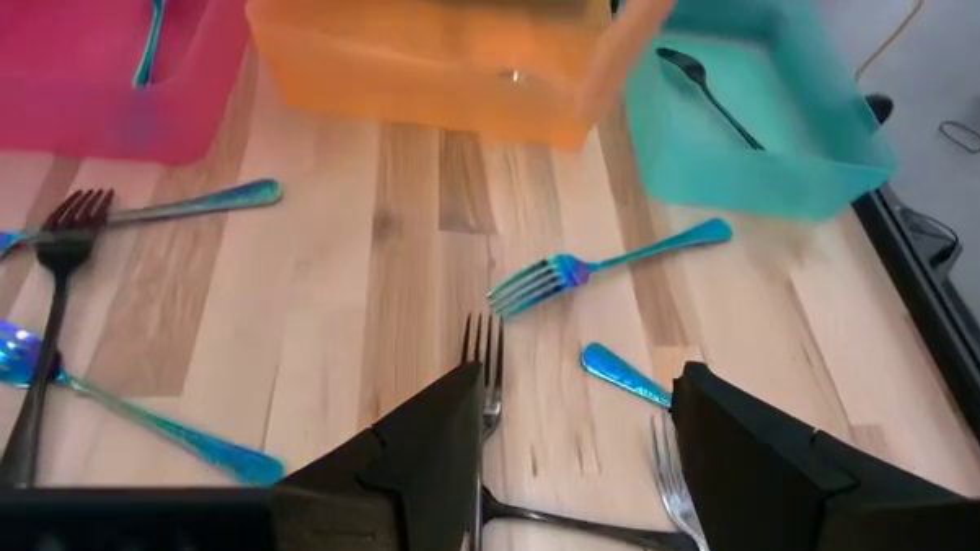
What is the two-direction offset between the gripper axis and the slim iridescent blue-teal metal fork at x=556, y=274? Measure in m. right: 0.007 and down: 0.049
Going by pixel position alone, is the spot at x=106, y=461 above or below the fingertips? below
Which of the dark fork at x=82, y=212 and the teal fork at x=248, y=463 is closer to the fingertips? teal fork
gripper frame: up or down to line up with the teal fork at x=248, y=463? down
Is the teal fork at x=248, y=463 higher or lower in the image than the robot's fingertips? lower
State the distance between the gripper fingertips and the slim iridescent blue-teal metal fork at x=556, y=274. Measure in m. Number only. 0.226
